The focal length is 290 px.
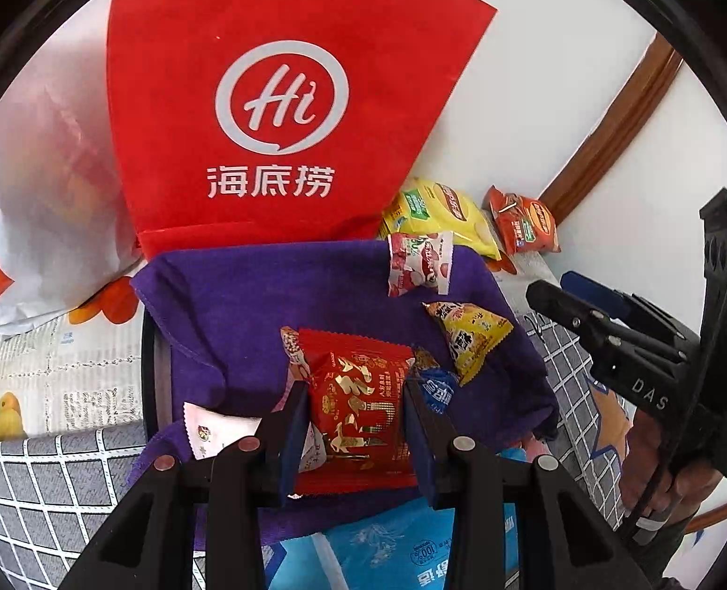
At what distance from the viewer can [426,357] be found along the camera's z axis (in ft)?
0.779

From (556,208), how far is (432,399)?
21.67 inches

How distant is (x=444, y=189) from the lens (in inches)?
14.34

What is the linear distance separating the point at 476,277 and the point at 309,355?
25.4 cm

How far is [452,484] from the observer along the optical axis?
0.197 feet

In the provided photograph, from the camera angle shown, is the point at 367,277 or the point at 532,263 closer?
the point at 367,277

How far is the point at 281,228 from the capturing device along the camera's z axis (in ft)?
0.766

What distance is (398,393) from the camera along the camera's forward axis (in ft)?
0.352

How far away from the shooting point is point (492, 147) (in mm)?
373

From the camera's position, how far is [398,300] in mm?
278

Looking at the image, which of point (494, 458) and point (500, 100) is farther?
point (500, 100)

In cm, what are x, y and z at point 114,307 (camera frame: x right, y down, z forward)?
(-21.5, 0.6, 18.1)

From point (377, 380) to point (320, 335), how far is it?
1.31 inches

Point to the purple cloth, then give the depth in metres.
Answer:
(228, 309), 0.214 metres

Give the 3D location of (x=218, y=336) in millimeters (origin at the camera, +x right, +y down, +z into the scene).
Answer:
(-111, 30, 199)

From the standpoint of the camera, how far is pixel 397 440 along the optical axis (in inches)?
3.99

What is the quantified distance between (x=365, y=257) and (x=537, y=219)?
0.388 meters
